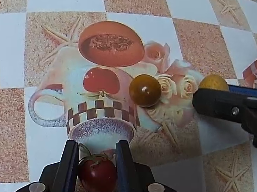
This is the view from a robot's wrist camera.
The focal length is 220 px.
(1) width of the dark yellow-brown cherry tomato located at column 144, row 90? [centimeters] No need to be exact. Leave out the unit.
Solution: 2
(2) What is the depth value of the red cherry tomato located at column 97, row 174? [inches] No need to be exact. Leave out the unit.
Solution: 4
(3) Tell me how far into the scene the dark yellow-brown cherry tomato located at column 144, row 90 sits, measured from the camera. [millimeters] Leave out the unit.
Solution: 141
